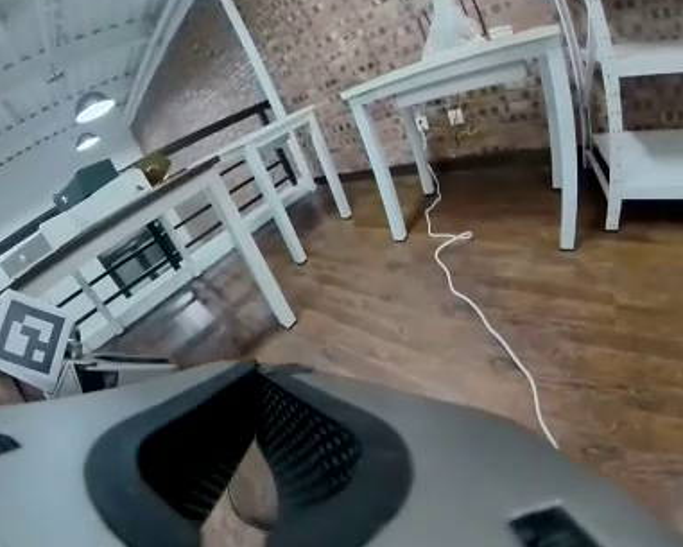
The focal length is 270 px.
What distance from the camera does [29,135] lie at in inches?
90.61

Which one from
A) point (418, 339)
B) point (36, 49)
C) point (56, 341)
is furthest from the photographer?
point (36, 49)

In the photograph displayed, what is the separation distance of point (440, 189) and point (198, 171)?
1.44m

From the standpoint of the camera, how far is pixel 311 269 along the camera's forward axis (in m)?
1.45

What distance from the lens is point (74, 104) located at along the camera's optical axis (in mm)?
2766

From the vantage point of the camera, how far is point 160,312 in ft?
5.11

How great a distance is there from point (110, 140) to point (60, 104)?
1.26 m

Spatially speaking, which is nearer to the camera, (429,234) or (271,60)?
(429,234)

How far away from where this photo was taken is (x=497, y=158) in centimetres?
160.2

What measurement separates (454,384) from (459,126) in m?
1.52

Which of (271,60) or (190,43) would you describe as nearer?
(271,60)

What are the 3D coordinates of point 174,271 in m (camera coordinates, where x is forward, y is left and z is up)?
(1.745, 1.208, -0.018)

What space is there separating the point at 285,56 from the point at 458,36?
1.65 meters

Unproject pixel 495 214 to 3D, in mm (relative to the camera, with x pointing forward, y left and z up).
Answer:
(1284, -751, 258)

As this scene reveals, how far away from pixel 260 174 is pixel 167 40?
10.214 ft

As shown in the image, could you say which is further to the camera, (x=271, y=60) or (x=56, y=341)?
(x=271, y=60)

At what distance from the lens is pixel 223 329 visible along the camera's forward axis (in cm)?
125.7

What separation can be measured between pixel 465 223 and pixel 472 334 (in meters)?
0.64

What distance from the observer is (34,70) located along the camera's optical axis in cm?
122.6

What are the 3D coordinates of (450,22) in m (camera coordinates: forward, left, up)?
(0.719, -0.444, 0.820)

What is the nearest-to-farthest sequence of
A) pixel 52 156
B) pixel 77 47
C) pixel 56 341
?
pixel 56 341, pixel 77 47, pixel 52 156

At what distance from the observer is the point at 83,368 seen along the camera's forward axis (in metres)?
0.17

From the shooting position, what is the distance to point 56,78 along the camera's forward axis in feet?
4.36
